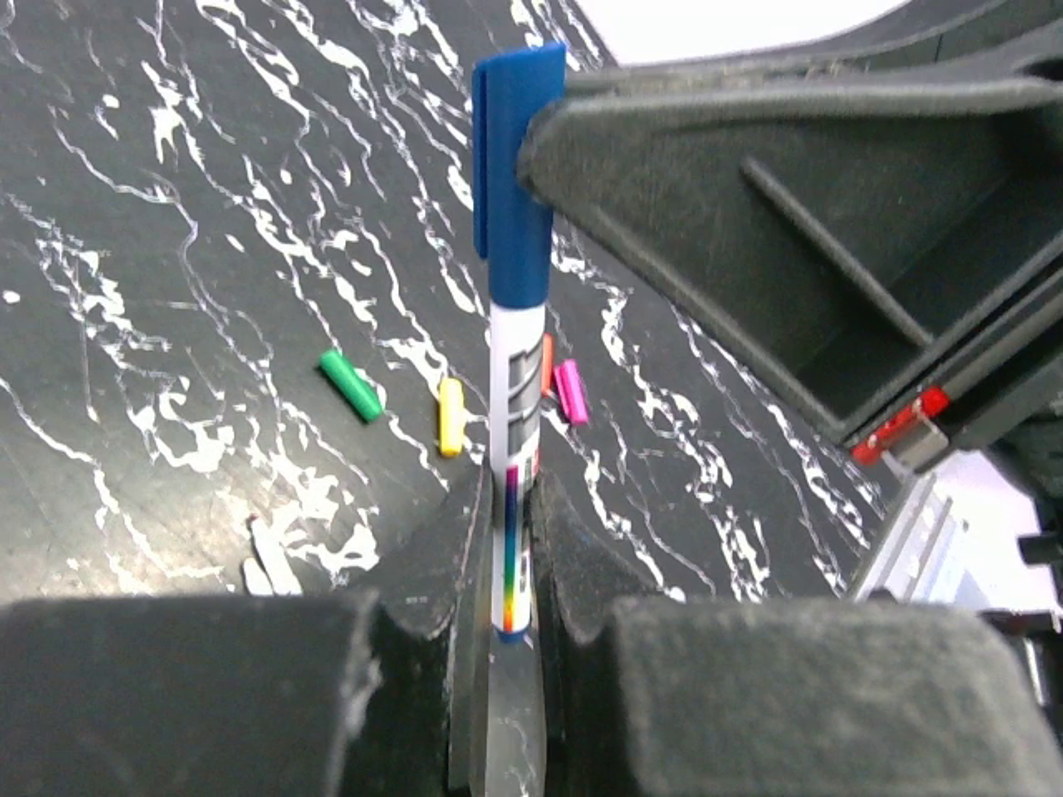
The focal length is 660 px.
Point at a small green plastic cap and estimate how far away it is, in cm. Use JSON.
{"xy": [351, 384], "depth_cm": 33.6}
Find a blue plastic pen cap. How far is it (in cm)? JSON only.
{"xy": [514, 183], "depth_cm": 10.6}
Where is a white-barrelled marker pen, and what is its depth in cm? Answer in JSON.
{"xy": [517, 407], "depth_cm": 12.7}
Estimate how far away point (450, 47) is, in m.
0.506
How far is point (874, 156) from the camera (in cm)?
10.6
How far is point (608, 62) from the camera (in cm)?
63.5
